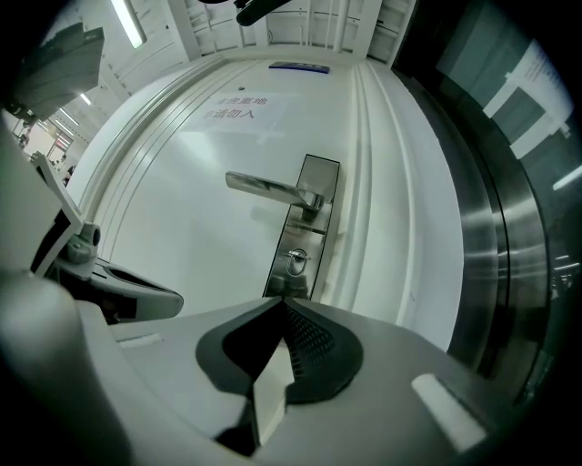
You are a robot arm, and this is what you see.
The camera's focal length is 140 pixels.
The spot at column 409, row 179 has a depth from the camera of 7 in.
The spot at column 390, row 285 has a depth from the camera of 6 in.
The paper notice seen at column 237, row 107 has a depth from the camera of 13 in.
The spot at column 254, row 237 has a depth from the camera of 9 in.
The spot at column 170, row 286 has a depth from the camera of 8 in.
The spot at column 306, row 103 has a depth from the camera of 12 in.
